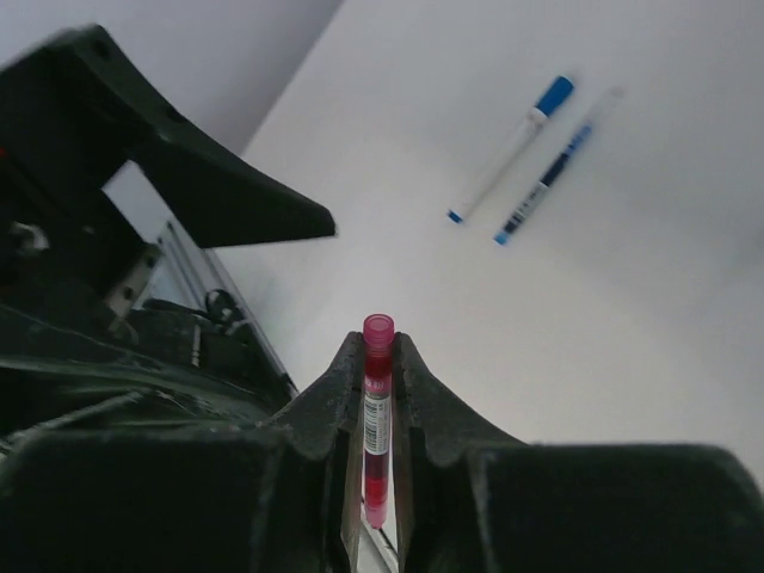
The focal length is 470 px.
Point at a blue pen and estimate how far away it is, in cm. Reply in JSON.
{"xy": [611, 98], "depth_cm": 35.9}
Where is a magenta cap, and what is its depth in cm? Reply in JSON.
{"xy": [377, 325], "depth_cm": 14.1}
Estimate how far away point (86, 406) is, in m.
0.143
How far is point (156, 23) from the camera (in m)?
0.551
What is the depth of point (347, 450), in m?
0.082
